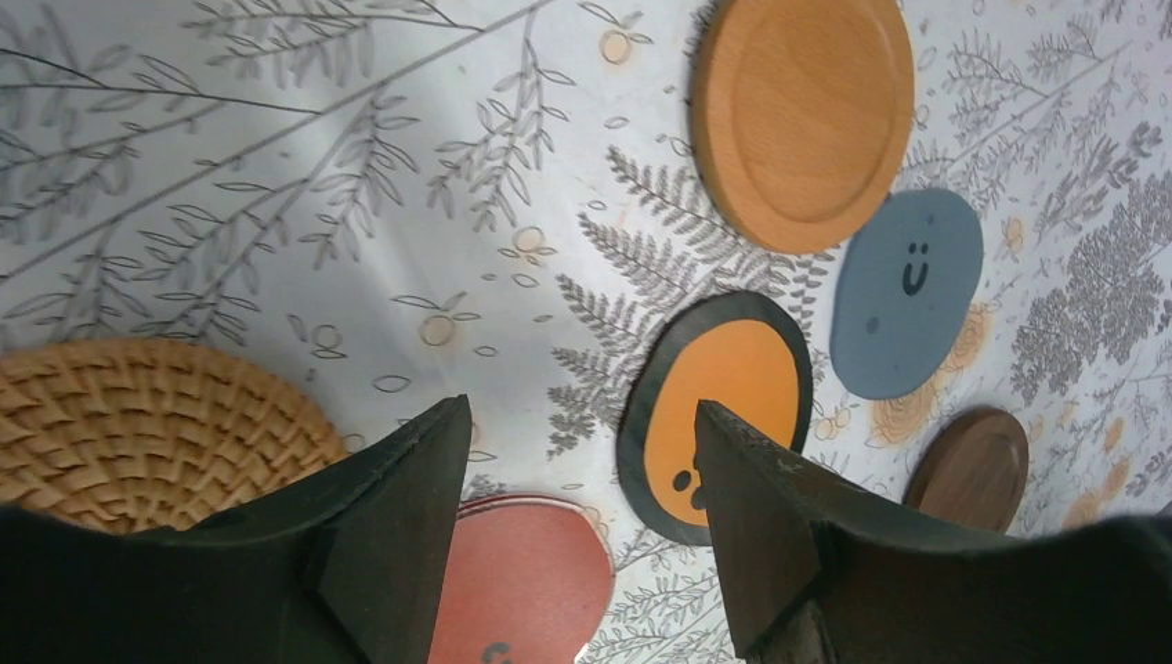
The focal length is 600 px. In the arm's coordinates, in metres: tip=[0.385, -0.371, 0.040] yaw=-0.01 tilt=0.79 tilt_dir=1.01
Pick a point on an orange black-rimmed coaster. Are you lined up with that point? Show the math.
Orange black-rimmed coaster: pixel (730, 356)
Where the gripper would land if lowered vertically: (540, 387)
Gap right in the image ≈ 0.067 m
Gap up in the image ≈ 0.002 m
Image right, in the arm's axes = (cos(yaw), sin(yaw)) = (cos(-0.01), sin(-0.01)) = (1.000, -0.010)
Image up, in the arm's axes = (-sin(yaw), cos(yaw)) = (0.010, 1.000)
Move = gap right * image right + gap up * image up = 0.067 * (1.000, -0.010) + 0.002 * (0.010, 1.000) = (0.067, 0.001) m
Goal = tip + move = (0.385, -0.371) + (0.067, 0.001) = (0.452, -0.370) m
Distance to move = sqrt(0.067^2 + 0.001^2) = 0.067 m
Lined up (within 0.02 m)? 0.067 >= 0.02, so no
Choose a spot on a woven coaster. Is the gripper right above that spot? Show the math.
Woven coaster: pixel (156, 432)
Where the gripper would land if lowered vertically: (540, 387)
Gap right in the image ≈ -0.090 m
Gap up in the image ≈ 0.003 m
Image right, in the arm's axes = (cos(yaw), sin(yaw)) = (cos(-0.01), sin(-0.01)) = (1.000, -0.010)
Image up, in the arm's axes = (-sin(yaw), cos(yaw)) = (0.010, 1.000)
Move = gap right * image right + gap up * image up = -0.090 * (1.000, -0.010) + 0.003 * (0.010, 1.000) = (-0.090, 0.004) m
Goal = tip + move = (0.385, -0.371) + (-0.090, 0.004) = (0.295, -0.367) m
Distance to move = sqrt((-0.090)^2 + 0.004^2) = 0.090 m
Lined up (within 0.02 m)? 0.090 >= 0.02, so no
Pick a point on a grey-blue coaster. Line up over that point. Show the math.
Grey-blue coaster: pixel (910, 277)
Where the gripper would land if lowered vertically: (540, 387)
Gap right in the image ≈ 0.156 m
Gap up in the image ≈ 0.024 m
Image right, in the arm's axes = (cos(yaw), sin(yaw)) = (cos(-0.01), sin(-0.01)) = (1.000, -0.010)
Image up, in the arm's axes = (-sin(yaw), cos(yaw)) = (0.010, 1.000)
Move = gap right * image right + gap up * image up = 0.156 * (1.000, -0.010) + 0.024 * (0.010, 1.000) = (0.156, 0.022) m
Goal = tip + move = (0.385, -0.371) + (0.156, 0.022) = (0.541, -0.349) m
Distance to move = sqrt(0.156^2 + 0.022^2) = 0.158 m
Already lined up (within 0.02 m)? 0.158 >= 0.02, so no
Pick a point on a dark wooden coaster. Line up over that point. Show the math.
Dark wooden coaster: pixel (966, 487)
Where the gripper would land if lowered vertically: (540, 387)
Gap right in the image ≈ 0.216 m
Gap up in the image ≈ -0.079 m
Image right, in the arm's axes = (cos(yaw), sin(yaw)) = (cos(-0.01), sin(-0.01)) = (1.000, -0.010)
Image up, in the arm's axes = (-sin(yaw), cos(yaw)) = (0.010, 1.000)
Move = gap right * image right + gap up * image up = 0.216 * (1.000, -0.010) + (-0.079) * (0.010, 1.000) = (0.215, -0.081) m
Goal = tip + move = (0.385, -0.371) + (0.215, -0.081) = (0.600, -0.452) m
Distance to move = sqrt(0.215^2 + (-0.081)^2) = 0.230 m
Already lined up (within 0.02 m)? 0.230 >= 0.02, so no
